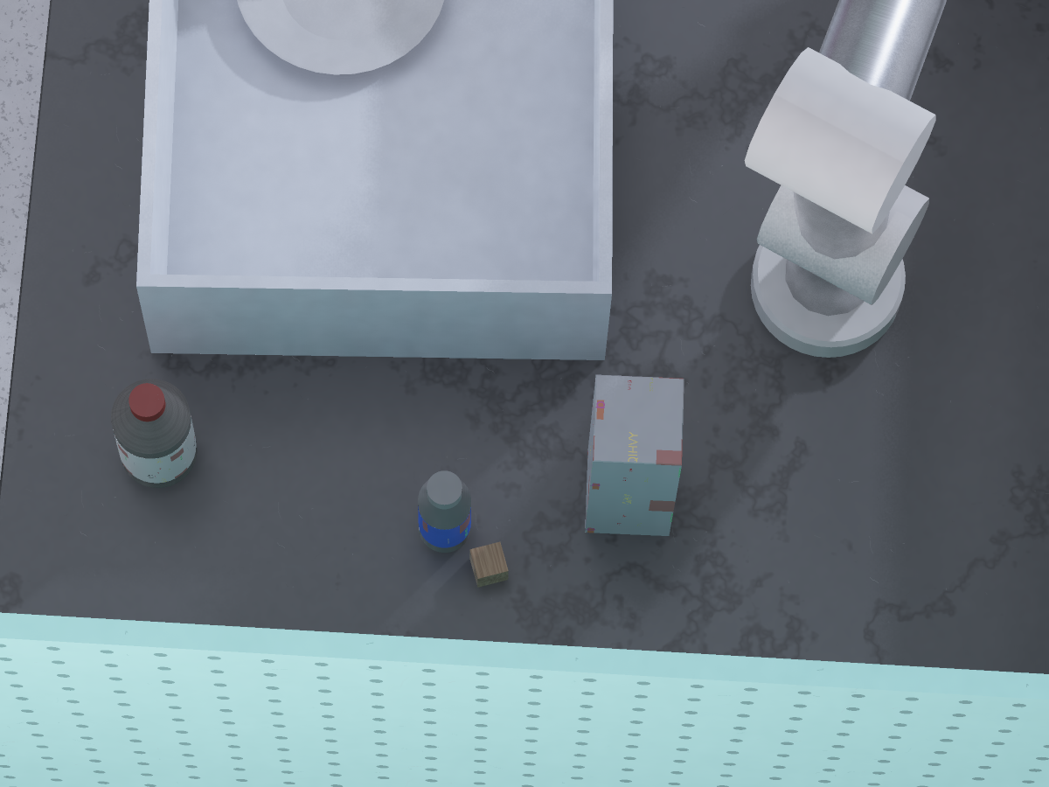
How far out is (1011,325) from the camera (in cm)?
347.5

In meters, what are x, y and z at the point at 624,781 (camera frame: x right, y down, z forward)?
(0.085, 0.328, 3.316)

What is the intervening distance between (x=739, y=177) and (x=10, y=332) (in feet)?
3.591

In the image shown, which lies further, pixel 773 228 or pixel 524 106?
pixel 524 106

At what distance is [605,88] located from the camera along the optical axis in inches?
132.16

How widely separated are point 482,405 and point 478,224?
0.169 metres

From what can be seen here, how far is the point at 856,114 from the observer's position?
295.8 centimetres

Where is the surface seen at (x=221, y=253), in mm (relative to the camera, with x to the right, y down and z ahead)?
(-269, -125, 3481)

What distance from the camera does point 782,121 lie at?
296.3cm

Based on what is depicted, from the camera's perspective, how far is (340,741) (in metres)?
3.236

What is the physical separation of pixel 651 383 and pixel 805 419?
254mm

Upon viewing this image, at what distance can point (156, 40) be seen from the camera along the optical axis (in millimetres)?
3364

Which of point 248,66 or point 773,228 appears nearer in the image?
point 773,228

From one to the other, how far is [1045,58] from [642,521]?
0.589 metres

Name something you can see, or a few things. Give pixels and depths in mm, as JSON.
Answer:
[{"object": "block", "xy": [489, 564], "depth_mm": 3367}]

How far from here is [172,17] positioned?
3.494 meters

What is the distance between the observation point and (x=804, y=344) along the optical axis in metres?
3.436
